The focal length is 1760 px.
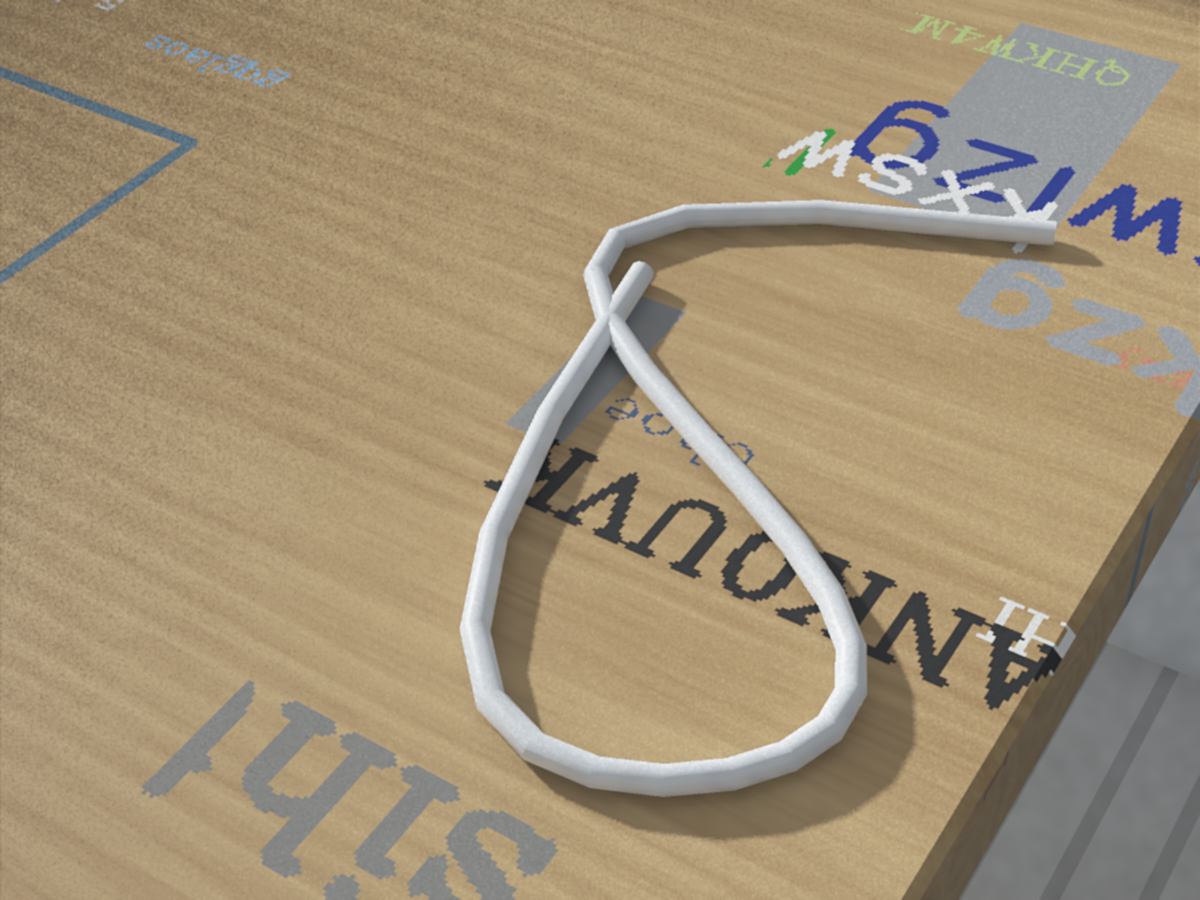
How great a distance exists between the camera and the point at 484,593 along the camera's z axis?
301mm

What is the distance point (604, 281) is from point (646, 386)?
3.3 cm

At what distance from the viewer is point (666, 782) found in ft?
0.890

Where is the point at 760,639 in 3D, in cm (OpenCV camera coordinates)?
(2.7, 3.2, 29.8)

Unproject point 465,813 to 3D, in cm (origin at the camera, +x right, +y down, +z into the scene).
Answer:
(-2.1, 5.7, 27.4)

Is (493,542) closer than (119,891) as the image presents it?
No

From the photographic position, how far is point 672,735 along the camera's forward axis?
283mm

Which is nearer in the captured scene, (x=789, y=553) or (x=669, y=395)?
(x=789, y=553)

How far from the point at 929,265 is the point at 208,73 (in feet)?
0.622

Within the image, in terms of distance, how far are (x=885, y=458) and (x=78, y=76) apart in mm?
237

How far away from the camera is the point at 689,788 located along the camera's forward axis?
272mm

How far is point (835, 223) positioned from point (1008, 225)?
0.037m

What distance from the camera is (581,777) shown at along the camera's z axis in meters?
0.274

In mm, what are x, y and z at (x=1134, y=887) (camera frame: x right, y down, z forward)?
(370, 303, 1217)

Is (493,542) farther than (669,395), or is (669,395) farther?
(669,395)

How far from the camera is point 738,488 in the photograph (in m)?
0.319

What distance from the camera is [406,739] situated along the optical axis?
28.5cm

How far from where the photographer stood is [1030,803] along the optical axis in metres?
1.271

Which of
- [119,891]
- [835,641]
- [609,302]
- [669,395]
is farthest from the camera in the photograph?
[609,302]

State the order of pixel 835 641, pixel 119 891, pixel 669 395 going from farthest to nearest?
pixel 669 395 → pixel 835 641 → pixel 119 891

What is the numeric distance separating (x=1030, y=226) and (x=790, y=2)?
0.115 m

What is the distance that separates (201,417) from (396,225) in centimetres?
7.0

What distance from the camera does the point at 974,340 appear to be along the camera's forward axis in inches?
13.88
